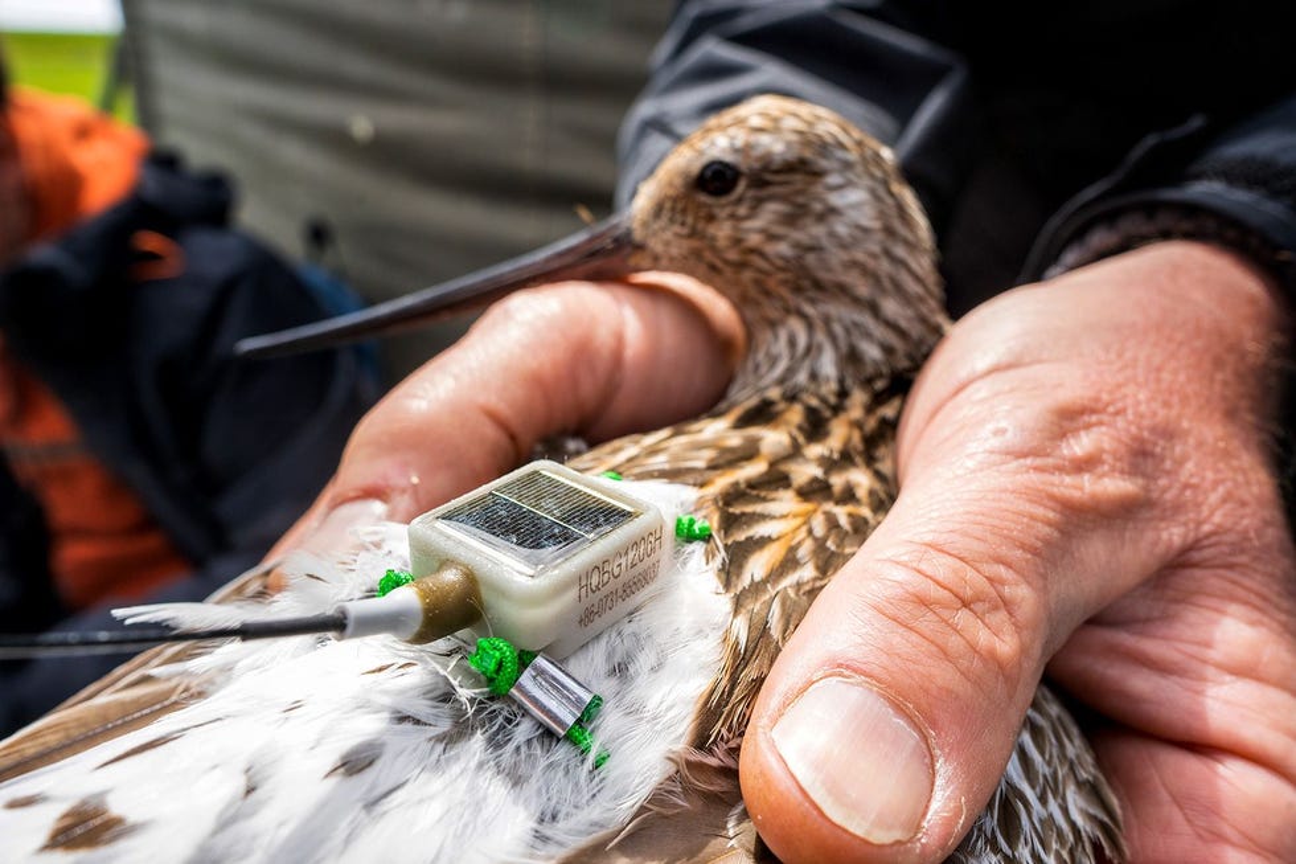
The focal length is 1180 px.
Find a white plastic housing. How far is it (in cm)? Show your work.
Position in the image: (545, 553)
Edges: (410, 540), (661, 564)
Span in the image = sqrt((661 - 410)**2 + (564 - 540)**2) = 252 px
Real span ~ 2.5 cm
Depth = focal length * real span / span in the image = 1180 * 2.5 / 252 = 11.7 cm
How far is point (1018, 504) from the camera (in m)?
0.140
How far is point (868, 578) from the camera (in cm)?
13.1
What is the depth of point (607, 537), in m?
0.117
